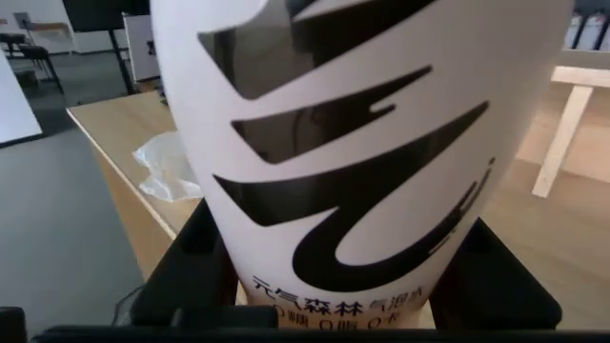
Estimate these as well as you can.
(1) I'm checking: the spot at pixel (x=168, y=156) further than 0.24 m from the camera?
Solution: yes
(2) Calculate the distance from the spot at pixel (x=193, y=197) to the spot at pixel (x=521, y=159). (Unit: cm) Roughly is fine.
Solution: roughly 47 cm
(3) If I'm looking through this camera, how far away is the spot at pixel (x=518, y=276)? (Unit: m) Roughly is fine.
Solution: roughly 0.07 m
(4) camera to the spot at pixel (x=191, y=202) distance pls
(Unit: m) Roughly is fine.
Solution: roughly 0.40 m
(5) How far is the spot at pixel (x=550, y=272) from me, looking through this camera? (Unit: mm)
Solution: roughly 290 mm
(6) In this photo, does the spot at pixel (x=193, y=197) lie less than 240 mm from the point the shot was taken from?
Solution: no
